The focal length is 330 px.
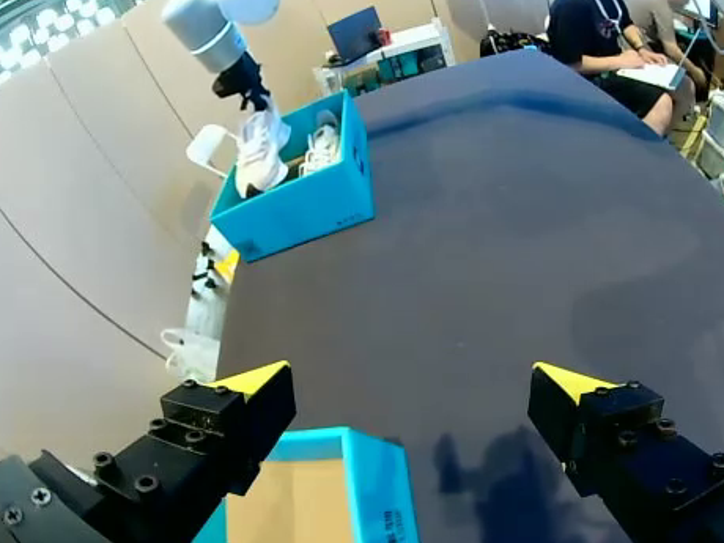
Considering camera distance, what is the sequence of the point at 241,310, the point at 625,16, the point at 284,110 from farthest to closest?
the point at 284,110 > the point at 625,16 > the point at 241,310

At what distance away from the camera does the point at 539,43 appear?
1201 mm

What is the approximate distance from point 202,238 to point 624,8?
117.34 inches

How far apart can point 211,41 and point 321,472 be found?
2.335 ft

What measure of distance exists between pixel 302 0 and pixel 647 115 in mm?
2367

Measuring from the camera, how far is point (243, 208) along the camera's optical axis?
1.921 feet

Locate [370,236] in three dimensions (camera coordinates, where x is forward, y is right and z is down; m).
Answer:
(0.602, 0.015, -0.062)

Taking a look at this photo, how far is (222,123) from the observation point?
2386mm

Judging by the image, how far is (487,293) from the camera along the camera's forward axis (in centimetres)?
44.0

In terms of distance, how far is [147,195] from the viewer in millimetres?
1778

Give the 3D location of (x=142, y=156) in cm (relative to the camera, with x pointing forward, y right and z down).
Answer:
(175.4, -148.4, -69.6)

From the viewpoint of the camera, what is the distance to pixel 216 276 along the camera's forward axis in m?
2.134

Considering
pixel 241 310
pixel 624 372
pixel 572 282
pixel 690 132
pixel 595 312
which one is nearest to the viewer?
pixel 624 372

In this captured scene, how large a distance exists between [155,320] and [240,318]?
1.365 metres

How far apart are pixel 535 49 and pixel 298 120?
858mm

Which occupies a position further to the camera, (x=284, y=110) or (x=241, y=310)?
(x=284, y=110)

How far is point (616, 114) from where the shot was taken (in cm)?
52.8

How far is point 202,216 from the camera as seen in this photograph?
7.694 ft

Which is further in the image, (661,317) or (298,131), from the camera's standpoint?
(298,131)

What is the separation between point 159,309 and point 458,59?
2.595m

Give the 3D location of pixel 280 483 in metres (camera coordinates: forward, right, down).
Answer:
(0.385, -0.123, 0.294)

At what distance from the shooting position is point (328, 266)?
1.966 feet

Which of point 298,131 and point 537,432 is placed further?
point 298,131
